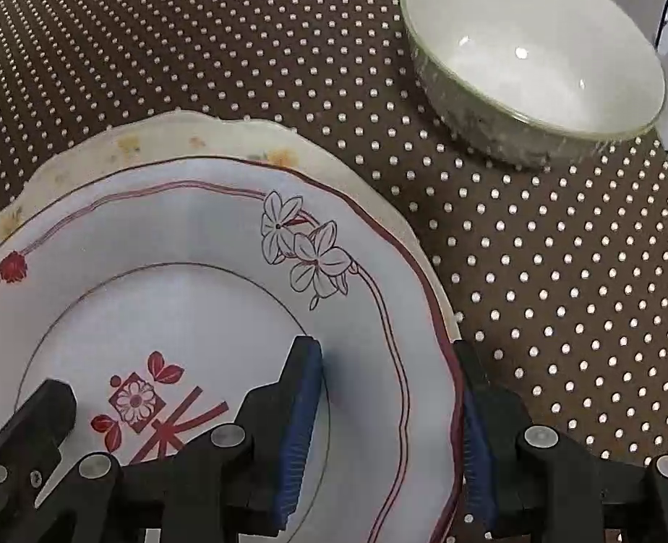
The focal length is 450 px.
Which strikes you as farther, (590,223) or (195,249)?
(590,223)

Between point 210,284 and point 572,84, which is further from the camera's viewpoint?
point 572,84

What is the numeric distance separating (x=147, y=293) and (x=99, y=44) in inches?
8.12

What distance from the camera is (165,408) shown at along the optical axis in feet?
0.430

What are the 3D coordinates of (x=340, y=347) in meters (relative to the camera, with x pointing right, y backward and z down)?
(0.001, -0.121, 0.021)

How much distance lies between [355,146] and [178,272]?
10.8 centimetres

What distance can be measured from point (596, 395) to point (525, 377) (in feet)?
0.120

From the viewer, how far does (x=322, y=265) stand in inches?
5.06

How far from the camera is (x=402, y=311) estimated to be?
0.352 feet

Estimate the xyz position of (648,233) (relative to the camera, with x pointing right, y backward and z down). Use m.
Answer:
(0.166, -0.193, -0.018)

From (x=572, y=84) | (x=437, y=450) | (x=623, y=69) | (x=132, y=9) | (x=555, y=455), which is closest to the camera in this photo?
(x=555, y=455)

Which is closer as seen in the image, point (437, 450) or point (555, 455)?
point (555, 455)

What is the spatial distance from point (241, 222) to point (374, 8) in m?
0.191

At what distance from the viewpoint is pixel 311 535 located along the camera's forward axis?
0.097m

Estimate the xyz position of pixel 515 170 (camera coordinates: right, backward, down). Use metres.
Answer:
(0.090, -0.206, -0.050)

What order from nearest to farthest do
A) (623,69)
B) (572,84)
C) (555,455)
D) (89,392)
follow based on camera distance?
(555,455) < (89,392) < (623,69) < (572,84)

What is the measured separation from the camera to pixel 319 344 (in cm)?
11.9

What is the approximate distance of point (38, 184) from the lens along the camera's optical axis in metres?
0.155

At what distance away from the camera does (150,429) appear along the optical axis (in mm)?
128

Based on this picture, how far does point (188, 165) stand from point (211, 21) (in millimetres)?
161

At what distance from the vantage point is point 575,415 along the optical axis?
6.47 inches

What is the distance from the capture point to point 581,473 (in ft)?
0.205
